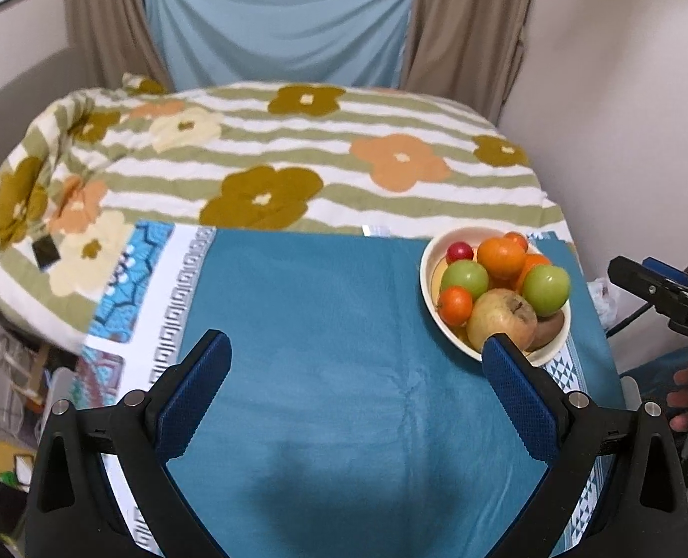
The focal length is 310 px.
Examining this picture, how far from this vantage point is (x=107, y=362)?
10.03 inches

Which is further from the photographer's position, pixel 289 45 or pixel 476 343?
pixel 289 45

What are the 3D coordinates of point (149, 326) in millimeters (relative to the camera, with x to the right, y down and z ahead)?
(-214, 58, 289)

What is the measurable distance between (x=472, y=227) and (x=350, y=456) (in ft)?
0.998

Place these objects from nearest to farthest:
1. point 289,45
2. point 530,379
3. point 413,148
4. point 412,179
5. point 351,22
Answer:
point 530,379 < point 412,179 < point 413,148 < point 351,22 < point 289,45

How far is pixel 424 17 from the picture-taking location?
3.113 ft

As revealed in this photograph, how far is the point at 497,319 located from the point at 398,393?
11.5 centimetres

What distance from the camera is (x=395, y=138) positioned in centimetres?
87.9

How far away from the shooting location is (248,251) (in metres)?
0.365

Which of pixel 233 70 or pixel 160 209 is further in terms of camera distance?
pixel 233 70

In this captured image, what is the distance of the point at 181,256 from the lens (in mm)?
348

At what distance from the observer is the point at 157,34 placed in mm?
943

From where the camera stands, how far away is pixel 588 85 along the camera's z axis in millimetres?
635

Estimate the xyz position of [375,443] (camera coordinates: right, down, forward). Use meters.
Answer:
(0.027, 0.149, 0.249)

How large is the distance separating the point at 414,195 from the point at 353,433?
2.061ft

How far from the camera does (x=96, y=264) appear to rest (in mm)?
531

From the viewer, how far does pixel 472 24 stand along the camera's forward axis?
0.945 meters

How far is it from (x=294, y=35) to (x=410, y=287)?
140.4cm

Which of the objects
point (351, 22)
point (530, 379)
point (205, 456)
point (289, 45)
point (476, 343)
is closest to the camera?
point (530, 379)

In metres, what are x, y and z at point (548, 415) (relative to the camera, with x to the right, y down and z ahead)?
(0.054, 0.039, 0.063)

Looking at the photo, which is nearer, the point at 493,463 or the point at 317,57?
the point at 493,463

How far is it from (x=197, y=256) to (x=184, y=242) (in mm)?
34

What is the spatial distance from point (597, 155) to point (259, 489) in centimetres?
116.8
